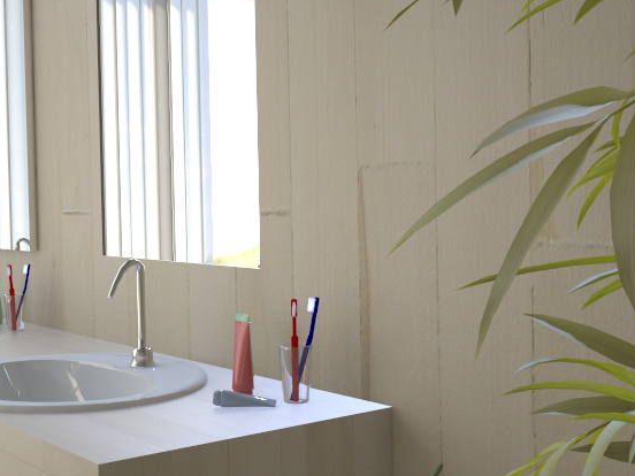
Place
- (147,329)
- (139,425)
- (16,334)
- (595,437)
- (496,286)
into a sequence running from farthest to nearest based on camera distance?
(16,334) > (147,329) > (139,425) > (595,437) > (496,286)

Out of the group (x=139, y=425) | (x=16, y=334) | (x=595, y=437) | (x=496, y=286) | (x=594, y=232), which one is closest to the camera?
(x=496, y=286)

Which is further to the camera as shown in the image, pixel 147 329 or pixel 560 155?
pixel 147 329

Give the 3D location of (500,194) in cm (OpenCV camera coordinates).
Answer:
(26, -6, 148)

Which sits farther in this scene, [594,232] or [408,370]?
[408,370]

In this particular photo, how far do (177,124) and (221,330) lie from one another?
0.45 metres

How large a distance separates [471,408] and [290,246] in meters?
0.49

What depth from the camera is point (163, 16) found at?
7.19 ft

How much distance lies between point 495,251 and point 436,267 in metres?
0.12

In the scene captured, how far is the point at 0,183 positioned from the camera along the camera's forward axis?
288 cm

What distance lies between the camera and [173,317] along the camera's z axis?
2207 millimetres

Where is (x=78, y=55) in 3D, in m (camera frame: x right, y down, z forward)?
(-0.60, -0.46, 2.51)

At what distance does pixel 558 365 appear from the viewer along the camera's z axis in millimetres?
1414

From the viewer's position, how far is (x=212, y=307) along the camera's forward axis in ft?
6.84

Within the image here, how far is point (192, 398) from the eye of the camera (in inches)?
69.4

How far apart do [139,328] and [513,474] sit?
1449 millimetres

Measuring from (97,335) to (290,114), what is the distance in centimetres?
93

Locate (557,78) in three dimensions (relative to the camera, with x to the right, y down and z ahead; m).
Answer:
(0.32, -0.22, 1.39)

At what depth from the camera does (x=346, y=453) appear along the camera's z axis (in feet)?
5.31

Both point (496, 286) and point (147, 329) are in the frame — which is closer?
point (496, 286)

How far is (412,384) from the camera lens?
164 cm

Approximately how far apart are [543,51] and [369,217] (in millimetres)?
429

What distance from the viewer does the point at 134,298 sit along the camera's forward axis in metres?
2.34
